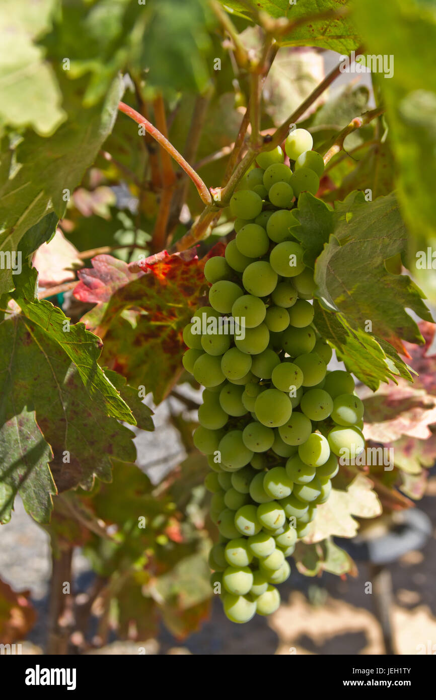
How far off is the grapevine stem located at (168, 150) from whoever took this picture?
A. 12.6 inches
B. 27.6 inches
A
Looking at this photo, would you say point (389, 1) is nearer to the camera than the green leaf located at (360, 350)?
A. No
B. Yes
B
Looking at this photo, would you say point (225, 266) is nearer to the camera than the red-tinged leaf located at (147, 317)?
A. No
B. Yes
B
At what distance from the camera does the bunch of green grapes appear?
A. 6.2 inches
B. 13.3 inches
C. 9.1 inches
B
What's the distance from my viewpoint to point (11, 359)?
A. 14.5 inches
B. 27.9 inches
A
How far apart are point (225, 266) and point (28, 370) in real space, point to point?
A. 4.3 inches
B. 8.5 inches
A
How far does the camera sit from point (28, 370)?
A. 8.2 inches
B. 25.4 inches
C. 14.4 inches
C
